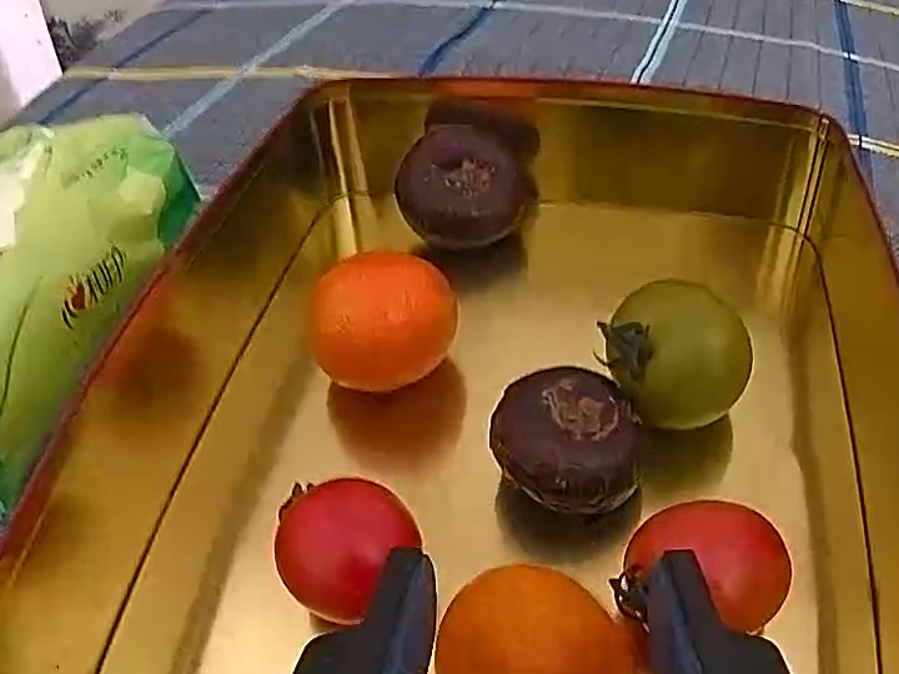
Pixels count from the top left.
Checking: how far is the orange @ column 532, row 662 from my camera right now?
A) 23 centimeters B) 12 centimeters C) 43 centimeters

B

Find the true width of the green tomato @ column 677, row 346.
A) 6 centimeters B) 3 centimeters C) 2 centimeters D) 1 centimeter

B

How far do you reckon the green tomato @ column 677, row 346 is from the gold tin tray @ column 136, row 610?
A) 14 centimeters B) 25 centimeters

A

